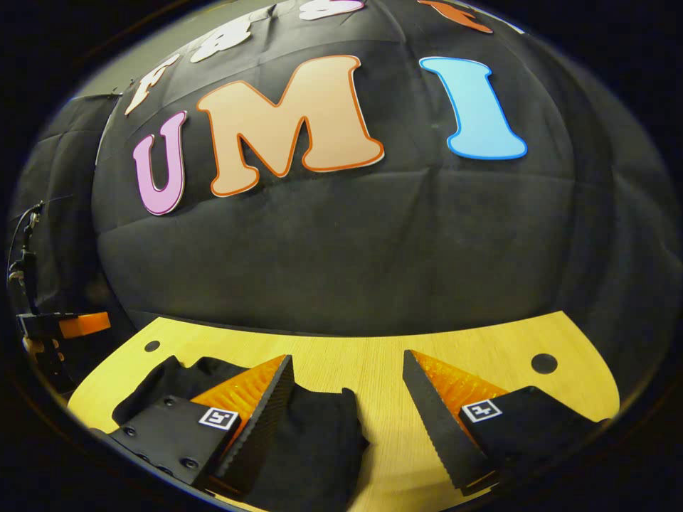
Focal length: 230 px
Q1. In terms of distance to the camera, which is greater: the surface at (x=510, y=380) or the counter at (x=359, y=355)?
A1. From the camera's viewpoint, the farther of the surface at (x=510, y=380) and the counter at (x=359, y=355) is the counter at (x=359, y=355).

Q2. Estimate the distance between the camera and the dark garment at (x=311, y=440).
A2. The dark garment at (x=311, y=440) has a depth from the camera of 19.8 centimetres.

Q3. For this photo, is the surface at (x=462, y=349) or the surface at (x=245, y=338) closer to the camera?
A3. In this photo, of the surface at (x=462, y=349) and the surface at (x=245, y=338), the one closer to the camera is the surface at (x=462, y=349).

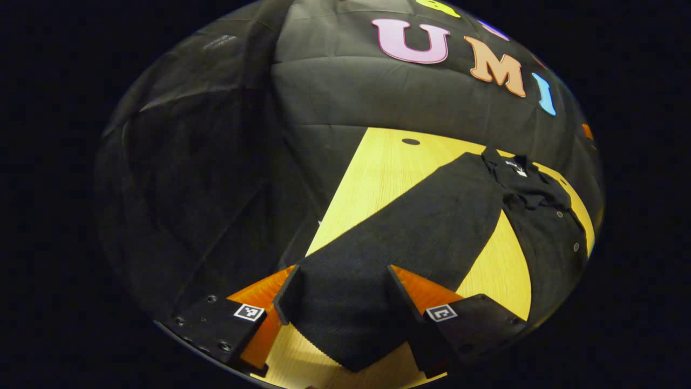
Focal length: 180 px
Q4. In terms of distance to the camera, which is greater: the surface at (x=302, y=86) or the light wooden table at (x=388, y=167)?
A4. From the camera's viewpoint, the farther of the surface at (x=302, y=86) and the light wooden table at (x=388, y=167) is the surface at (x=302, y=86).

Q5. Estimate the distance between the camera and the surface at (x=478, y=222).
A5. The surface at (x=478, y=222) has a depth from the camera of 18.0 centimetres.

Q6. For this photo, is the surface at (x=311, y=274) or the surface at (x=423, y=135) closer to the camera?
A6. In this photo, of the surface at (x=311, y=274) and the surface at (x=423, y=135), the one closer to the camera is the surface at (x=311, y=274).

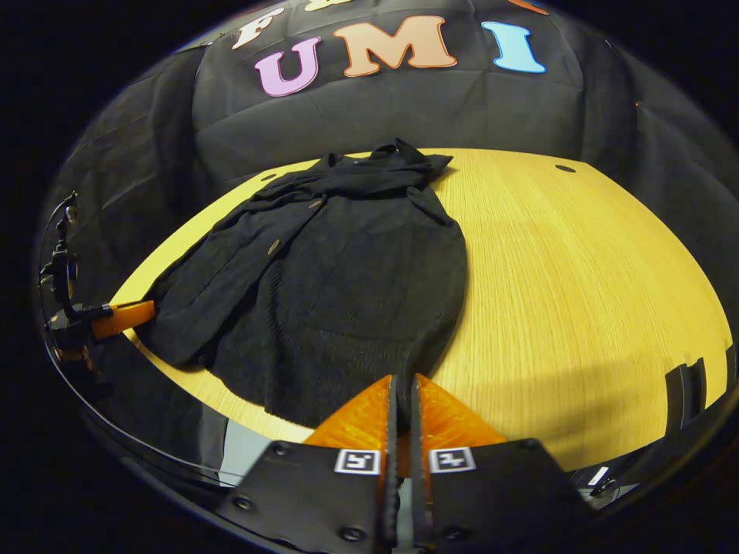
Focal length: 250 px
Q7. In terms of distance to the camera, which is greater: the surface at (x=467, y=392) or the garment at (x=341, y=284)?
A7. From the camera's viewpoint, the farther of the surface at (x=467, y=392) and the garment at (x=341, y=284) is the garment at (x=341, y=284).

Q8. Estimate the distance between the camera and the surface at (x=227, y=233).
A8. The surface at (x=227, y=233) has a depth from the camera of 37.2 centimetres.

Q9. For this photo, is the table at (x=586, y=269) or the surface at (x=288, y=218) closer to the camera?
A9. In this photo, of the table at (x=586, y=269) and the surface at (x=288, y=218), the one closer to the camera is the table at (x=586, y=269).

